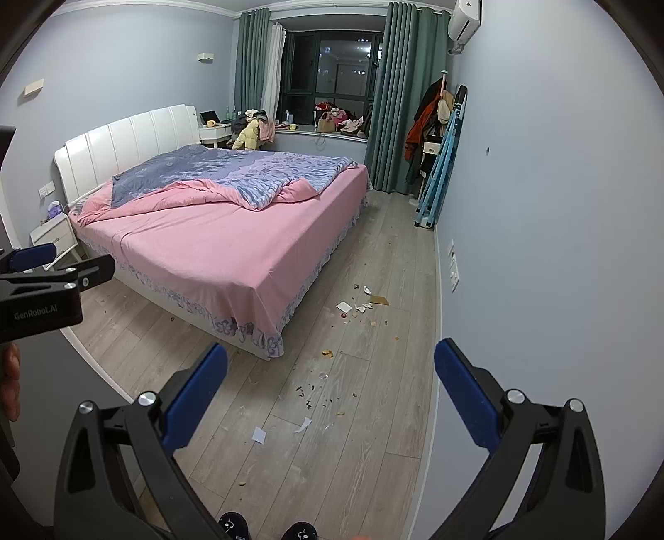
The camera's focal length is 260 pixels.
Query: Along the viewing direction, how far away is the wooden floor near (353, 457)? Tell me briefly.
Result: The depth of the wooden floor near (353, 457) is 30.3 in.
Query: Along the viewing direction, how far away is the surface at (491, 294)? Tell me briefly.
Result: The depth of the surface at (491, 294) is 29.2 in.
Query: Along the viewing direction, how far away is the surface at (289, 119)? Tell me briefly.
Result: The depth of the surface at (289, 119) is 123.1 in.
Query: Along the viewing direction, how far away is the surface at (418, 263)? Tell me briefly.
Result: The depth of the surface at (418, 263) is 70.4 in.
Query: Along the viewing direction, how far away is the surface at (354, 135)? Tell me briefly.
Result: The depth of the surface at (354, 135) is 109.6 in.
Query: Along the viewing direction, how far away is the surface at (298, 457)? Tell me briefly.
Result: The depth of the surface at (298, 457) is 29.8 in.
